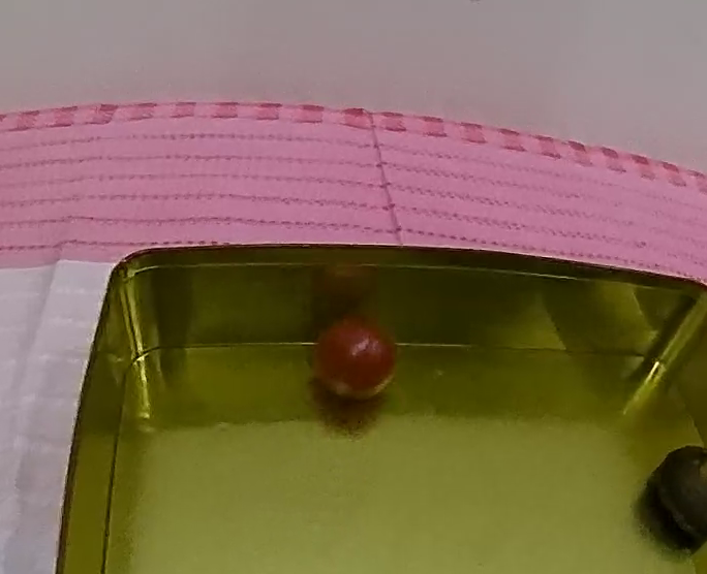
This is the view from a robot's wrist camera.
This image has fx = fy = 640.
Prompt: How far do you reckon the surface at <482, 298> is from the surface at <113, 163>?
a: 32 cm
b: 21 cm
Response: b

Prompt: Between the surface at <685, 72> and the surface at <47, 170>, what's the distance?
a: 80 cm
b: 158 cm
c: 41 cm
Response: c

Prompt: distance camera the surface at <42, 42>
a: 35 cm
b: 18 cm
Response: a

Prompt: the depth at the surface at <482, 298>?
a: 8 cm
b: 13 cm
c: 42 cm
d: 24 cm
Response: d

